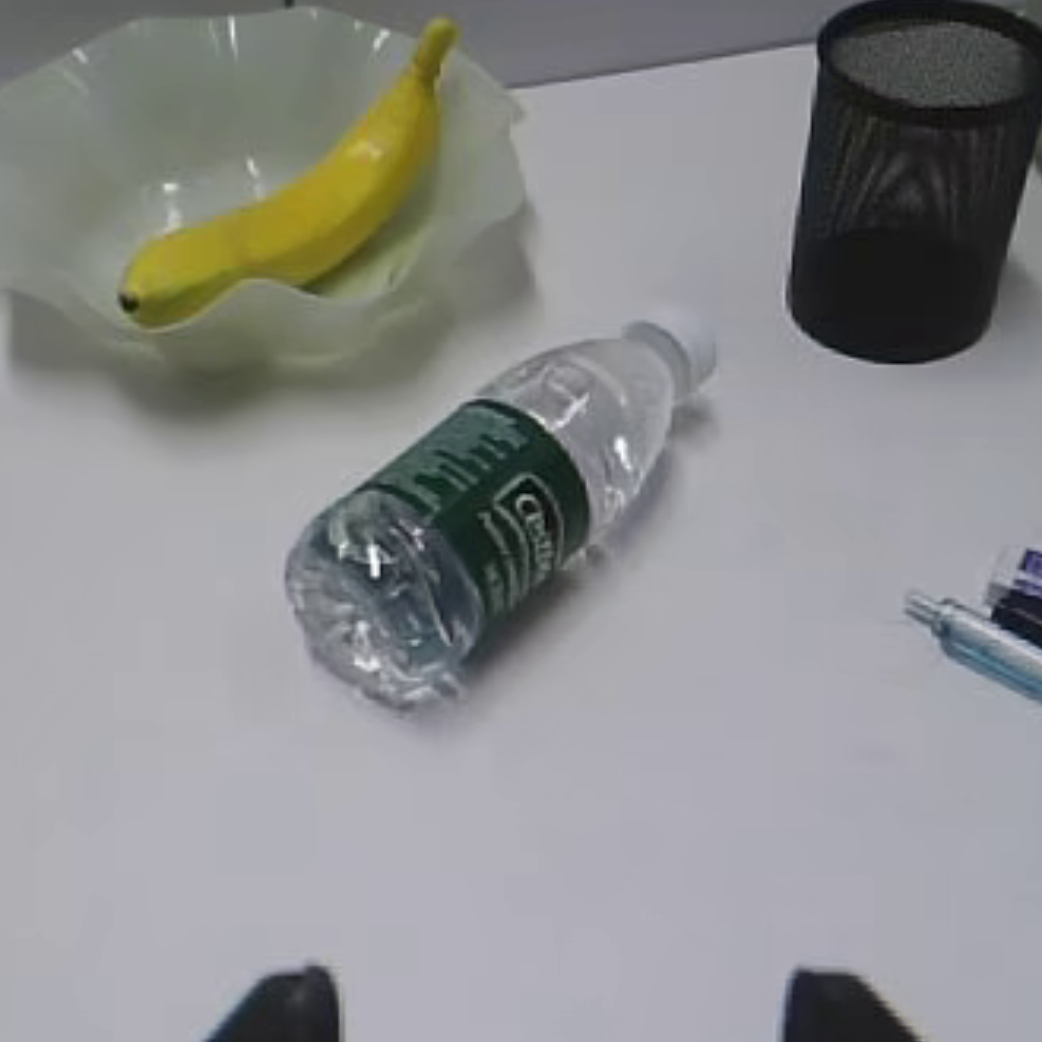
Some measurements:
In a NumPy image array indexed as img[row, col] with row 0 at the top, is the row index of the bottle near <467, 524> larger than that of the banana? Yes.
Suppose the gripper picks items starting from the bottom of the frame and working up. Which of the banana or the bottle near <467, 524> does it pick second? The banana.
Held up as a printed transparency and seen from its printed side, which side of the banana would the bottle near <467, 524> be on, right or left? Right.
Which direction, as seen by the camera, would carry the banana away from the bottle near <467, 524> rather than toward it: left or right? Left.
